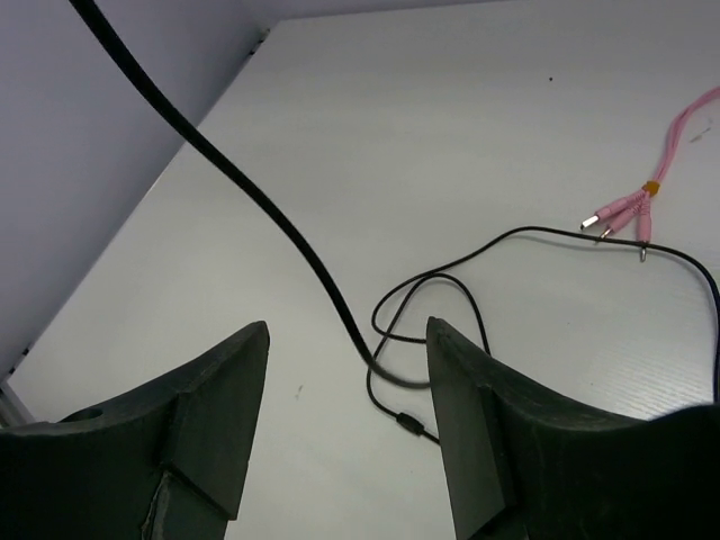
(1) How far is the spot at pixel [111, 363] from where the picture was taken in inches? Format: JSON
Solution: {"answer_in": 20.3}
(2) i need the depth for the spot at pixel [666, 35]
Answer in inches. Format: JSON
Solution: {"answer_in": 16.0}
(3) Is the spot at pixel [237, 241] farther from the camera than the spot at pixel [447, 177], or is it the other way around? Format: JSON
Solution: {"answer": "spot at pixel [237, 241]"}
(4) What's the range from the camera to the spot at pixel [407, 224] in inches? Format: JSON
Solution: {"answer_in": 16.8}
